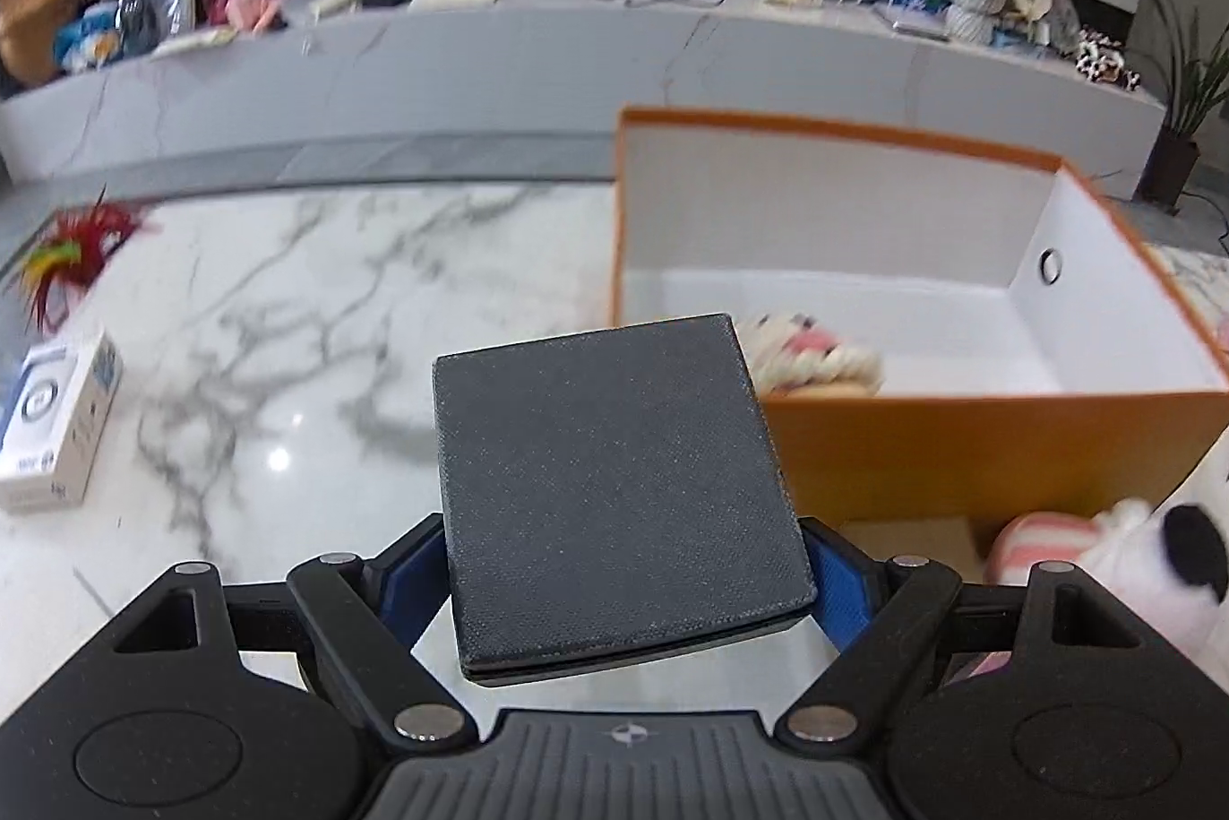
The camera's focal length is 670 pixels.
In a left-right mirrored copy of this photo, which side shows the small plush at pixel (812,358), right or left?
left
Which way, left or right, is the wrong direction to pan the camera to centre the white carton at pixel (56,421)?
right
